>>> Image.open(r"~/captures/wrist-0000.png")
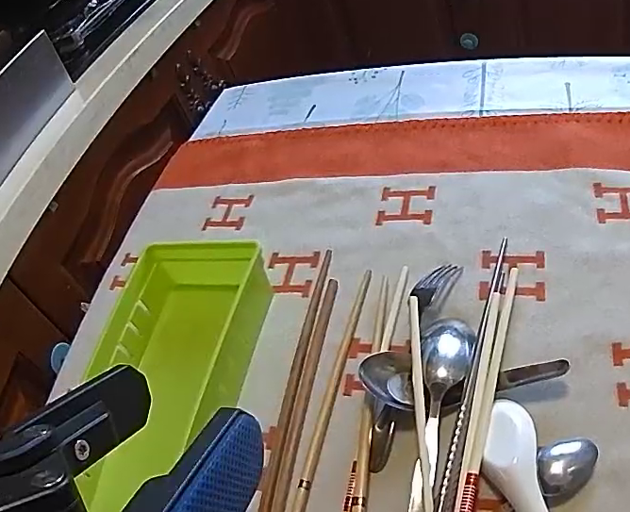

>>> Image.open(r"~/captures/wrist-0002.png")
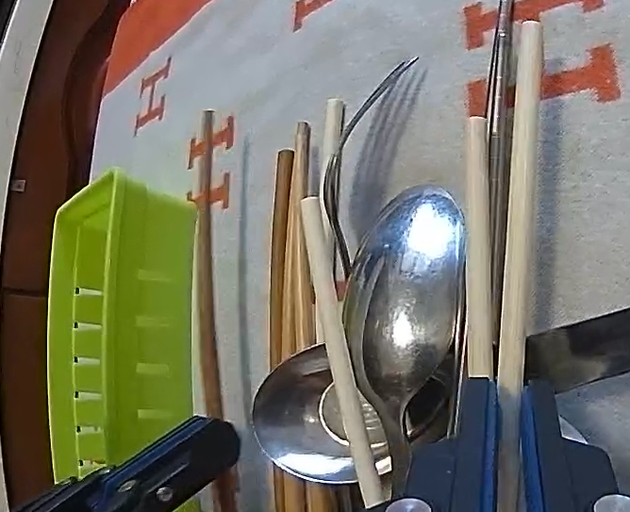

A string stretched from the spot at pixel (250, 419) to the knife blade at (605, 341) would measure 16 cm.
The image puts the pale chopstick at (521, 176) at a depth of 13 cm.
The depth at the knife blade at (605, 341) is 11 cm.
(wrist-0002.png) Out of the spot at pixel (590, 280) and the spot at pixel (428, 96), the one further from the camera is the spot at pixel (428, 96).
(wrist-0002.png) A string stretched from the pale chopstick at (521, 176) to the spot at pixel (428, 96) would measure 6 cm.
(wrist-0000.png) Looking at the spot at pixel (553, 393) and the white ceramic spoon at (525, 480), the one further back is the spot at pixel (553, 393).
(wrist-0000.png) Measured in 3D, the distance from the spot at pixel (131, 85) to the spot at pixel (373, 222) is 40 cm.
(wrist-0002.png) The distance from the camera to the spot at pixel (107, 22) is 56 cm.
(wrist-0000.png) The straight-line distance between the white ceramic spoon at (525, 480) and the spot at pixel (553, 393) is 7 cm.
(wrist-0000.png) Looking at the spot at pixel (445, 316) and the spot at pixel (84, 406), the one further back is the spot at pixel (445, 316).
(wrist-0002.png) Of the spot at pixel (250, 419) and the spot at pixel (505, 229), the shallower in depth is the spot at pixel (505, 229).
